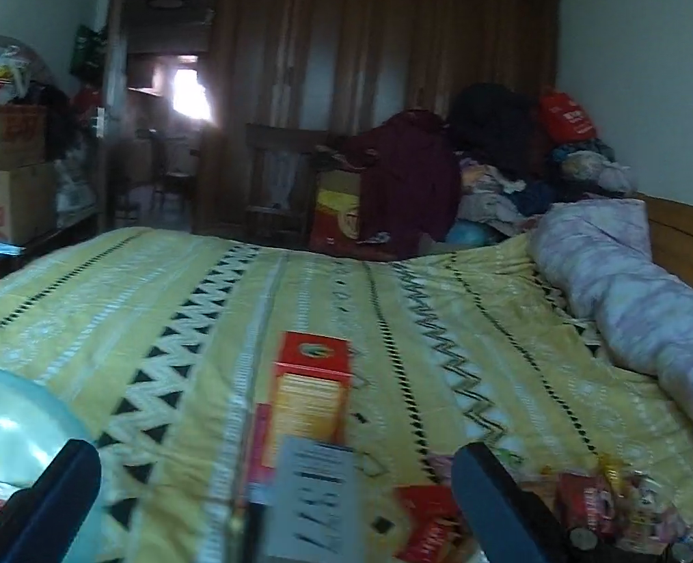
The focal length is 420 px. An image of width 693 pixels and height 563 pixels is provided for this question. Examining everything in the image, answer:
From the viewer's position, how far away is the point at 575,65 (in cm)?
187.4

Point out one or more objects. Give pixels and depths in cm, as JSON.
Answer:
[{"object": "bowl", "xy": [65, 418], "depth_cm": 26.7}, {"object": "grey box", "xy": [318, 548], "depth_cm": 21.0}, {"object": "bed", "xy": [482, 336], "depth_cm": 97.3}]

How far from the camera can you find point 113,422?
43.2 centimetres

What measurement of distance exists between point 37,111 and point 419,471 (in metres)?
1.958

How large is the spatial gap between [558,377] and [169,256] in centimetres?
101.5

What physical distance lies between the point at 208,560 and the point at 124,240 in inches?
42.37

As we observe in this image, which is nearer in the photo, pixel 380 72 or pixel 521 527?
pixel 521 527

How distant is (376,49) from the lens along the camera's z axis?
1979mm

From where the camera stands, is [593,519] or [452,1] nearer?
[593,519]

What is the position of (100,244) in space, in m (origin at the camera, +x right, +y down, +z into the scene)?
(-0.694, -0.125, 1.053)

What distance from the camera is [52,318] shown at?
2.027 feet

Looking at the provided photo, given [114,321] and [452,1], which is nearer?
[114,321]

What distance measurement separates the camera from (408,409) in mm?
630

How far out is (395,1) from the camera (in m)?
1.901

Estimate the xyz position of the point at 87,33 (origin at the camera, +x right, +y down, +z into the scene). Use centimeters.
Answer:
(-155.7, -171.3, 200.4)

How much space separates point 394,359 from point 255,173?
156.6 cm

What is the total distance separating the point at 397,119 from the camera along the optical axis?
73.14 inches

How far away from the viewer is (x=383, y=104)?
207.1 cm
